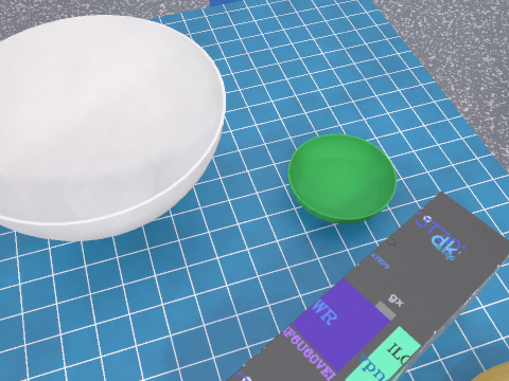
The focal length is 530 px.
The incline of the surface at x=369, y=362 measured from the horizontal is 0°.
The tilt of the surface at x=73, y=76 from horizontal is 57°.
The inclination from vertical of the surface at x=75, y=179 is 90°.
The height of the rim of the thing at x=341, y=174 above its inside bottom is 2.2 cm.
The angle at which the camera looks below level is 54°.
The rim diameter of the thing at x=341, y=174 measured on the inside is 9.8 cm.
